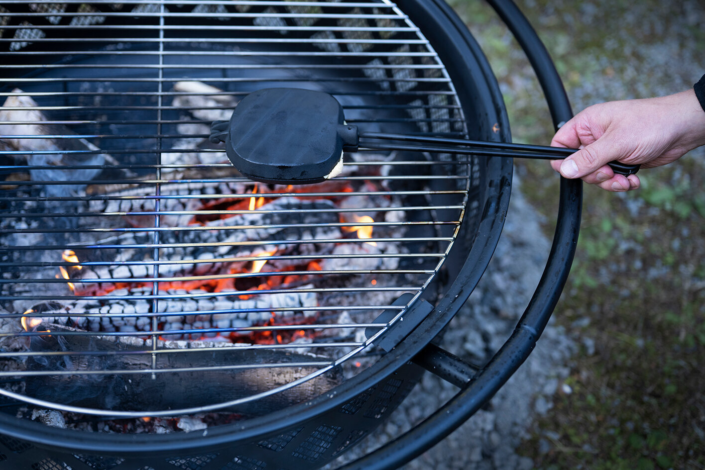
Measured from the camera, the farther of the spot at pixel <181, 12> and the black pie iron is the spot at pixel <181, 12>.
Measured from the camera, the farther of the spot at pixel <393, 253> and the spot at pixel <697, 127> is the spot at pixel <393, 253>.
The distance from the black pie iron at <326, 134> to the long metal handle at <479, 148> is 0.243 metres.
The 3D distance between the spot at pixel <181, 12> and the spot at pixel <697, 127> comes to 0.929 metres.
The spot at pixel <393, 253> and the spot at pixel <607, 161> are 0.405 metres apart.
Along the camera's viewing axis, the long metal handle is 0.912 metres out.
